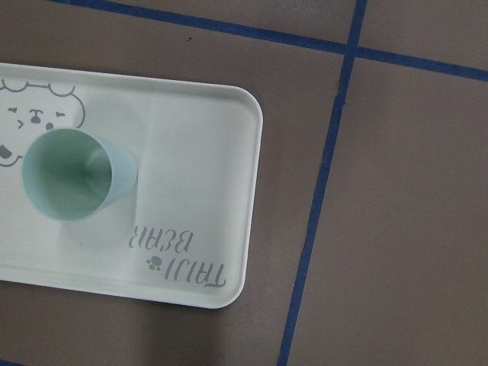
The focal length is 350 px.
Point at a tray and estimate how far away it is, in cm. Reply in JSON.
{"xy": [170, 243], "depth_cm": 36.4}
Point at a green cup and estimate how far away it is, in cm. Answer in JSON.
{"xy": [77, 171], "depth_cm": 35.2}
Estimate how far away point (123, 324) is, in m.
0.373
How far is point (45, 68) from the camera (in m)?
0.356
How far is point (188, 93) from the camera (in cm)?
35.2
